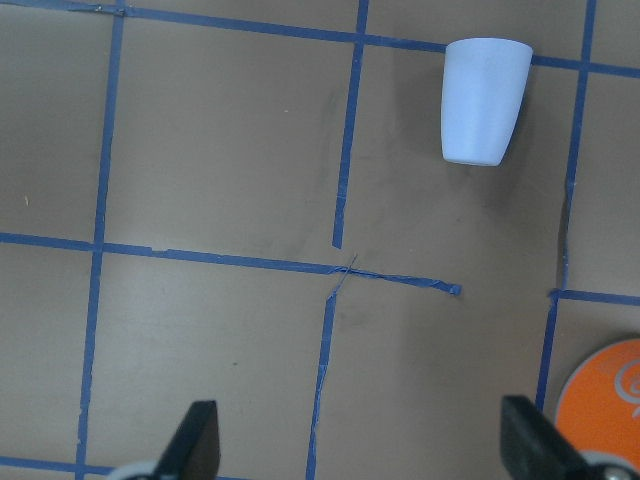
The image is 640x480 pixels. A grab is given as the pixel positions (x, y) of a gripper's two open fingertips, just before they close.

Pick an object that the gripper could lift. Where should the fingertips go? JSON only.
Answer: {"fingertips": [[433, 102], [524, 114]]}

